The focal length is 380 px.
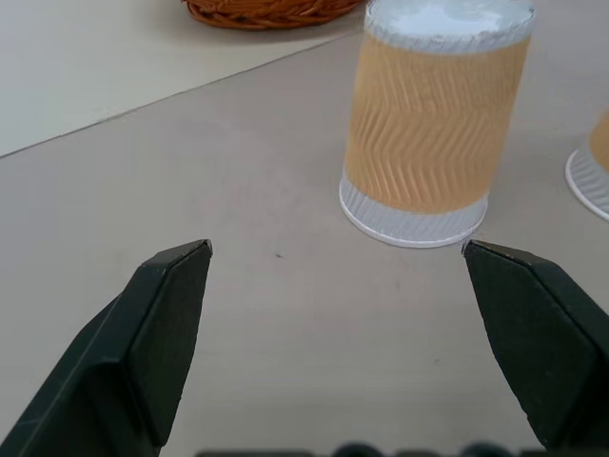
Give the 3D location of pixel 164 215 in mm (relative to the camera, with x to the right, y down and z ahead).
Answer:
(-70, -7, 189)

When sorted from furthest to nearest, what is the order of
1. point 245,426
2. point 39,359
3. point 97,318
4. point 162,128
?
1. point 162,128
2. point 39,359
3. point 245,426
4. point 97,318

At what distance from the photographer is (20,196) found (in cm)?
20.5

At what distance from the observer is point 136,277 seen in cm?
7.3

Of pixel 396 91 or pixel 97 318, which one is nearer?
pixel 97 318

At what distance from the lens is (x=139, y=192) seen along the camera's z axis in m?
0.20

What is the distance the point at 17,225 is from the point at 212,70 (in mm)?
173

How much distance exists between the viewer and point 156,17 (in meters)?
0.37

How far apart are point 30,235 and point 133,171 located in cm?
6.0

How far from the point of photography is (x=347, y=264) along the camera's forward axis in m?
0.16

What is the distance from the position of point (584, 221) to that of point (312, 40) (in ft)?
0.80

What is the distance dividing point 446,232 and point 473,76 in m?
0.07

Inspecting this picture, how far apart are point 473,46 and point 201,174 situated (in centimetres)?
14.7

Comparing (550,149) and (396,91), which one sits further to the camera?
(550,149)

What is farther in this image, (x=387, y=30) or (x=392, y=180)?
(x=392, y=180)

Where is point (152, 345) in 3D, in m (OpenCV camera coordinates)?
(-0.026, 0.020, 0.065)

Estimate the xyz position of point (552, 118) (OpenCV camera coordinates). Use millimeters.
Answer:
(148, -67, 220)

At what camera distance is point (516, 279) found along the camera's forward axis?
0.258ft

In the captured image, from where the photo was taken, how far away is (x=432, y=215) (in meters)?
0.16

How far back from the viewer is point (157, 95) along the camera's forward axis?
269 mm

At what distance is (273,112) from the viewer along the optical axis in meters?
0.24

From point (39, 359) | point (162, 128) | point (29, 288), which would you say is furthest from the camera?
point (162, 128)

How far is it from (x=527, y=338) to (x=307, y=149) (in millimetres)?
164
